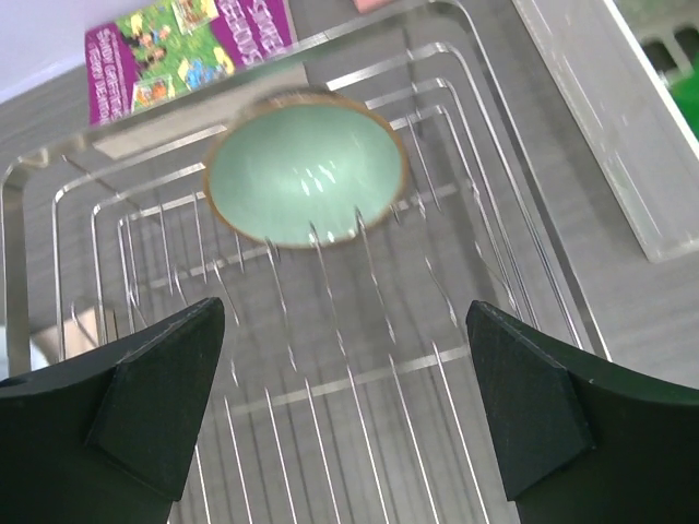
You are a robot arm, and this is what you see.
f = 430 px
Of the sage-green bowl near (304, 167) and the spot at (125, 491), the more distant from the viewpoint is the sage-green bowl near (304, 167).
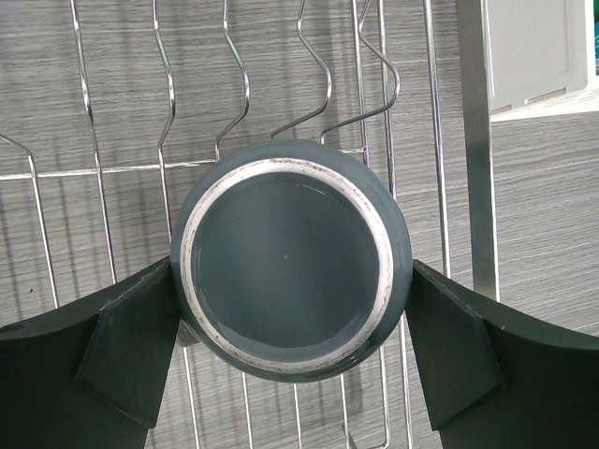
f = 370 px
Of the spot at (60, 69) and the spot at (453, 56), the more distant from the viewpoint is the spot at (453, 56).
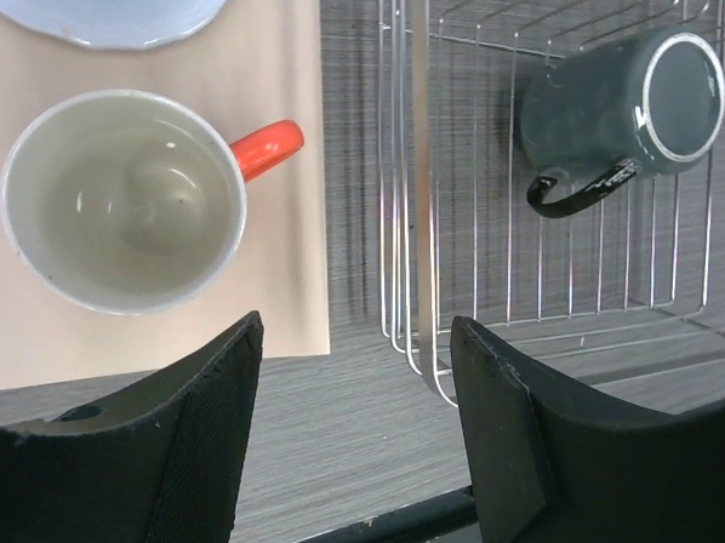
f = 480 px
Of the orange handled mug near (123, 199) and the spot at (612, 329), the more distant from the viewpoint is the spot at (612, 329).
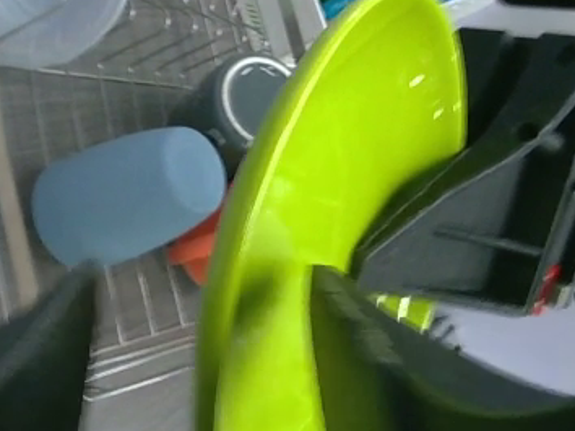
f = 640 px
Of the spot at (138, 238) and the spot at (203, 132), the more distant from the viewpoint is the spot at (203, 132).
